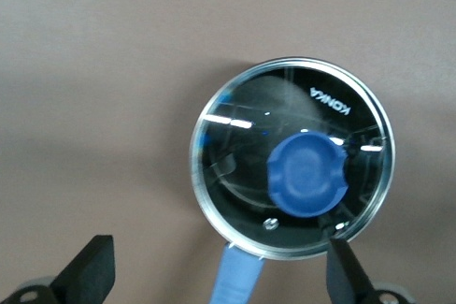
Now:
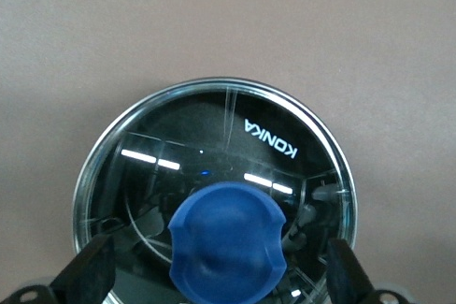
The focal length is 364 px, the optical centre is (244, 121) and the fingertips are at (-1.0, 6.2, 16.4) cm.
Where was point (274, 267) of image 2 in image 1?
[338, 188]
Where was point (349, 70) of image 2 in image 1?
[384, 44]
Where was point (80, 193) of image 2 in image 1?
[194, 146]
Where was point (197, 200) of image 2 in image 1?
[286, 144]
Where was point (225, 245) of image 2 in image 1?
[305, 174]
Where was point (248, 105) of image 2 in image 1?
[312, 77]
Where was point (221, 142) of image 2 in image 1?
[283, 106]
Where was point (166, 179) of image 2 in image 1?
[241, 134]
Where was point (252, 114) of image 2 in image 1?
[316, 83]
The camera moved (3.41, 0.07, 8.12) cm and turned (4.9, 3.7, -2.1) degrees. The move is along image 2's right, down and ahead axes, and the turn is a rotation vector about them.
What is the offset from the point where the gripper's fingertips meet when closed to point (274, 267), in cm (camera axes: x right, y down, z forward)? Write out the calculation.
Same point in image 1: (338, 188)
Lens distortion: small
Corrected for the turn = (338, 188) rotated by (-4.9, -3.7, 2.1) degrees = (312, 223)
Parallax in y = 223 − 267 = -44 px
Pixels from centre = 223 − 121 = 102 px
Depth = (focal length × move down − pixels from centre × move ahead) / parallax = (364 × 0.07 − 102 × 8.12) / (-44) = (25.48 − 828.24) / (-44) = -802.76 / (-44) = 18.2 cm
Right of the camera = (x − centre x) × depth / focal length = (274 − 244) × 18.2 / 364 = 1.5 cm
Down from the camera = (y − centre y) × depth / focal length = (267 − 121) × 18.2 / 364 = 7.3 cm
From the fingertips = (right, down, depth) − fingertips = (1.5, 7.3, 18.2) − (-1.0, 6.2, 16.4) = (2.5, 1.1, 1.8) cm
Would closing now pinch that exact spot? no
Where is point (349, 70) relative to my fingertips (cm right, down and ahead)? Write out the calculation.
Same point in image 1: (384, 44)
Lens distortion: small, but the parallax is too slight for a reliable depth
Estimated depth ≈ 31.4 cm
Right of the camera = (x − centre x) × depth / focal length = (349 − 244) × 31.4 / 364 = 9.1 cm
Down from the camera = (y − centre y) × depth / focal length = (70 − 121) × 31.4 / 364 = -4.4 cm
From the fingertips = (right, down, depth) − fingertips = (9.1, -4.4, 31.4) − (-1.0, 6.2, 16.4) = (10.1, -10.6, 15.0) cm
Would closing now pinch that exact spot? no
